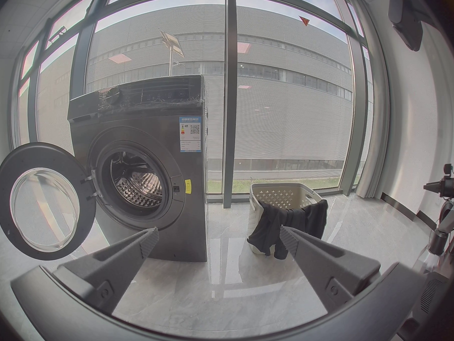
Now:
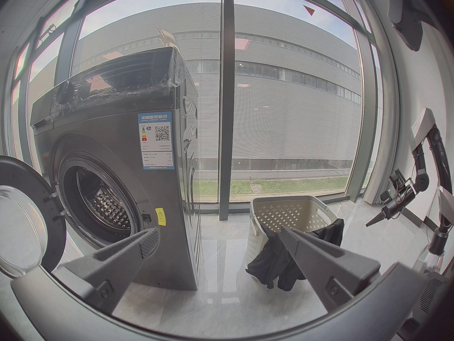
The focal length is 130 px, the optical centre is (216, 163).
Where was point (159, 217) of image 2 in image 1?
[186, 187]
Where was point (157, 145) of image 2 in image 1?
[191, 136]
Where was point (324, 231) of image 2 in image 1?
[309, 208]
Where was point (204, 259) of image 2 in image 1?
[211, 238]
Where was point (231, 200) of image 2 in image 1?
[233, 192]
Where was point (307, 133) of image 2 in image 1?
[300, 132]
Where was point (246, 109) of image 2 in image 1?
[248, 110]
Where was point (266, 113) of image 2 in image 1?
[263, 115]
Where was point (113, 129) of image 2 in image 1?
[160, 125]
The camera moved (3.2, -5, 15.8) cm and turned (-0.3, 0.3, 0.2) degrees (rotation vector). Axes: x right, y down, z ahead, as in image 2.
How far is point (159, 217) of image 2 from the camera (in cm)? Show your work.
Same point in image 1: (186, 187)
Lens distortion: too large to triangulate
Depth by eye ≈ 28.7 cm
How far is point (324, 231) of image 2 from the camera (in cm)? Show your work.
Same point in image 1: (309, 208)
Lens distortion: too large to triangulate
Depth by eye ≈ 37.4 cm
